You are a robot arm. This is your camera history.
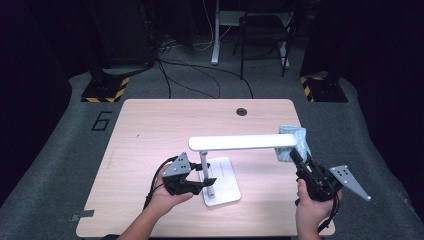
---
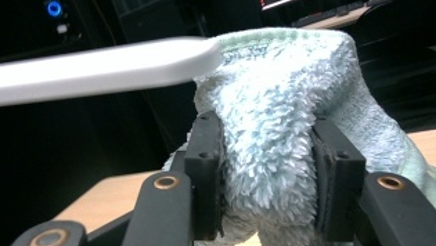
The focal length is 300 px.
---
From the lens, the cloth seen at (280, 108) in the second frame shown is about 0.088 meters away.
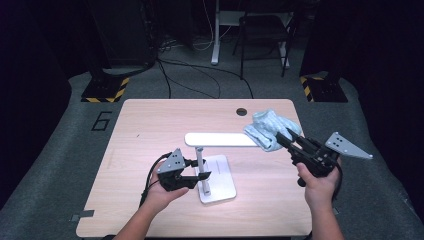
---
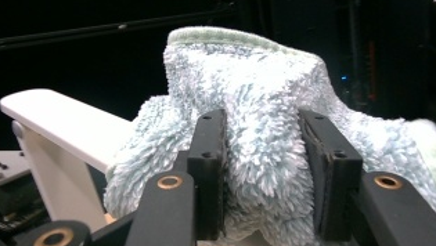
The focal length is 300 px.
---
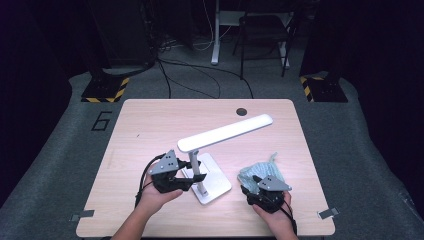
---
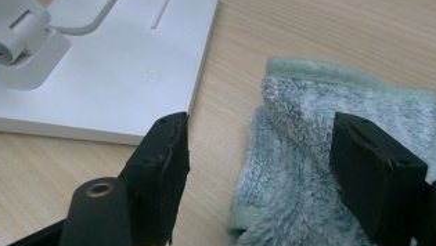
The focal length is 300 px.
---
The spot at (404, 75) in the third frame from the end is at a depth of 1.724 meters.
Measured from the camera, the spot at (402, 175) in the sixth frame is 0.065 meters away.
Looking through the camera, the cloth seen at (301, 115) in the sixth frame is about 0.120 meters away.
